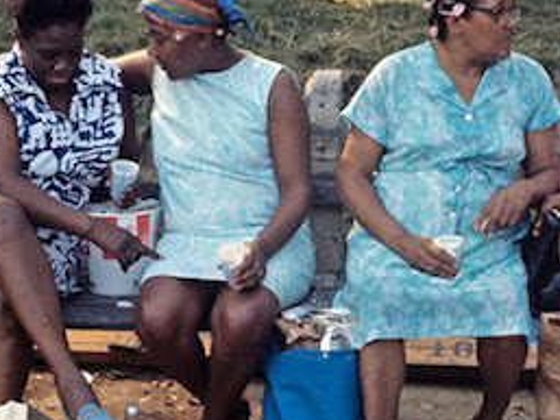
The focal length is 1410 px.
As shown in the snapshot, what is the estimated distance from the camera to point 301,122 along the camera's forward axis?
4199mm

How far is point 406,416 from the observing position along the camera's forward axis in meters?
4.59

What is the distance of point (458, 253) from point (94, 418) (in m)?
1.12

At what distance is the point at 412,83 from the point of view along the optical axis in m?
4.11

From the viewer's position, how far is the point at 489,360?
3.97 meters

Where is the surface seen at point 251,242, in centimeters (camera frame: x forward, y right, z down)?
(399, -8, 9)

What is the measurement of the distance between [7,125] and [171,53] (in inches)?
20.8

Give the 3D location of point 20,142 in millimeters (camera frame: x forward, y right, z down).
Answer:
(4180, -771, -201)

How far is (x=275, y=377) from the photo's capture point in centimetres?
386

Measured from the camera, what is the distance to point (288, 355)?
383cm

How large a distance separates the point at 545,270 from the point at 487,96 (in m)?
0.53

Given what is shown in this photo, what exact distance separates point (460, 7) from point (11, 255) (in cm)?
145

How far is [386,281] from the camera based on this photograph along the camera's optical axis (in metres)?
3.89

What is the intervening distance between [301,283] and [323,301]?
0.40 feet

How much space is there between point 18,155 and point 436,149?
123 cm

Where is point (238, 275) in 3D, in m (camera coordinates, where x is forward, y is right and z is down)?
(3.90, -0.11, 0.18)

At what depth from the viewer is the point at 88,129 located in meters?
4.30

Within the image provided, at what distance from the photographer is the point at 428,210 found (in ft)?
13.3
